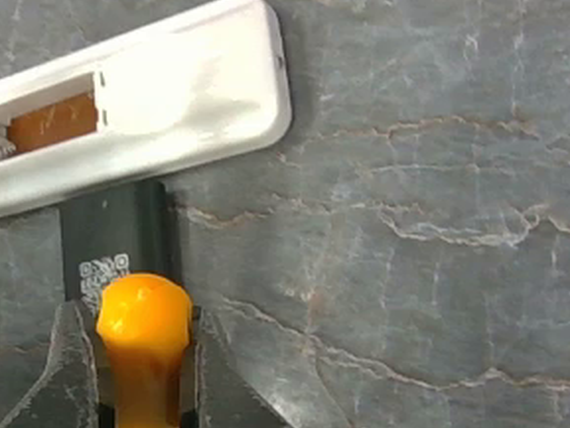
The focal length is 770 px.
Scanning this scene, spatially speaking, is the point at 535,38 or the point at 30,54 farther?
the point at 30,54

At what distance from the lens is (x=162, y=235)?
0.776 feet

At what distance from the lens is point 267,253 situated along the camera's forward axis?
0.236m

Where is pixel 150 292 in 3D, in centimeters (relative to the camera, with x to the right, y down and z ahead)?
(-2.2, 1.3, 12.2)

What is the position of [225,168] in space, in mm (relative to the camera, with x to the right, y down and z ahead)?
(-19, -14, 246)

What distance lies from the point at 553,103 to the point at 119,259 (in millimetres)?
130

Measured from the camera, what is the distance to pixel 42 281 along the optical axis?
26.3 centimetres

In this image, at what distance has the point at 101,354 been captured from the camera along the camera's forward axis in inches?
4.88

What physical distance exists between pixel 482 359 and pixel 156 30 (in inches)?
5.45

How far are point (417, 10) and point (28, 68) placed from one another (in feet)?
0.474

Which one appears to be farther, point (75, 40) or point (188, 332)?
point (75, 40)

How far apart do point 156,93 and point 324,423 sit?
0.361 feet

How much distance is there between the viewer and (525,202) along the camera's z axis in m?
0.214

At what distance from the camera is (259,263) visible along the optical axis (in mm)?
236

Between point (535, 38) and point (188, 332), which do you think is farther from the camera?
point (535, 38)

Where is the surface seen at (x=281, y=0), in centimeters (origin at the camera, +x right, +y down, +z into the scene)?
(-0.2, -6.8, 25.2)

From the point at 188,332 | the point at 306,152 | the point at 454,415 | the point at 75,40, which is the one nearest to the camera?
the point at 188,332

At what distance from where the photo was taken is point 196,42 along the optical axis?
237 mm

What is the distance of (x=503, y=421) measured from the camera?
20.4 cm

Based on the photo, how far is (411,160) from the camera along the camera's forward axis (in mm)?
227

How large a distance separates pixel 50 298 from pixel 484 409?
0.144 metres

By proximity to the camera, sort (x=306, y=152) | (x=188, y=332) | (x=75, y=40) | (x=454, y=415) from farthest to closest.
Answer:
(x=75, y=40) > (x=306, y=152) > (x=454, y=415) > (x=188, y=332)

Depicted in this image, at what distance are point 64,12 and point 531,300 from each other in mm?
191
